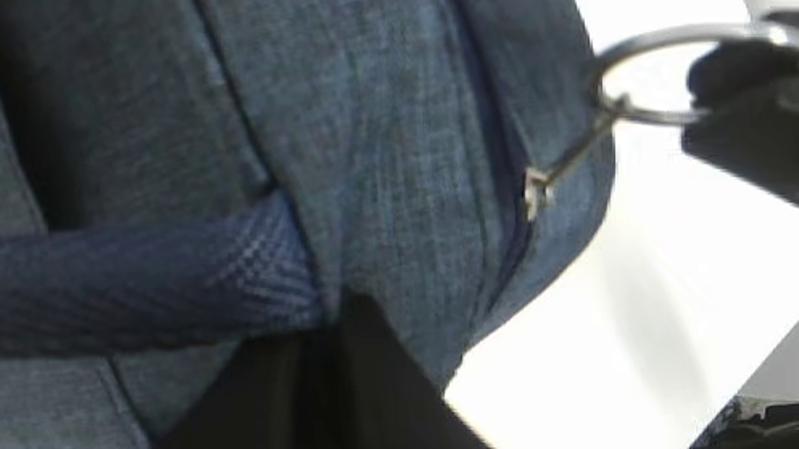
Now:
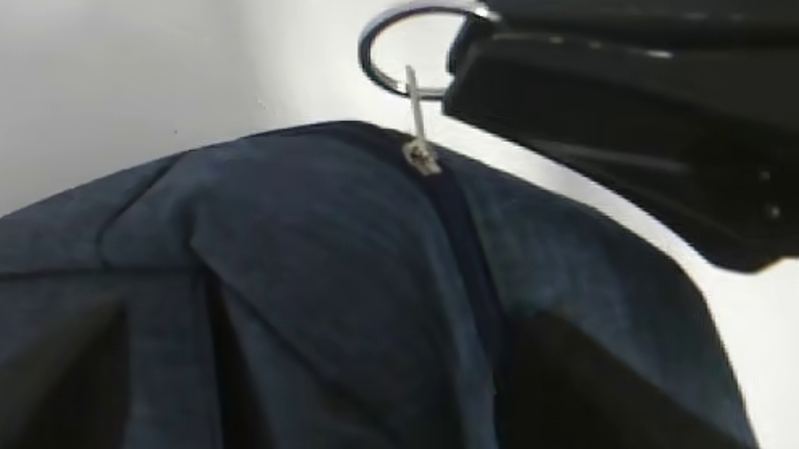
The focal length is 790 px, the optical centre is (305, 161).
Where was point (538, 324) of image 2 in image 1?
on the gripper
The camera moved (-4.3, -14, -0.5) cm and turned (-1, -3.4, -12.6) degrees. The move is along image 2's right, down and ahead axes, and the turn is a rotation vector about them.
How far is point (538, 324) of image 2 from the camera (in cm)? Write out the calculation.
Match in image 1: it moves with the camera, so can't triangulate
Depth ≈ 11.4 cm
